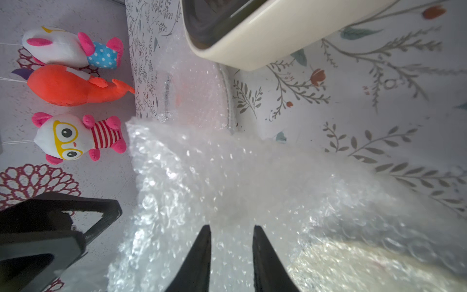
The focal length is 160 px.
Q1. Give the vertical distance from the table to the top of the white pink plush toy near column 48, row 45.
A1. Approx. 19.6 centimeters

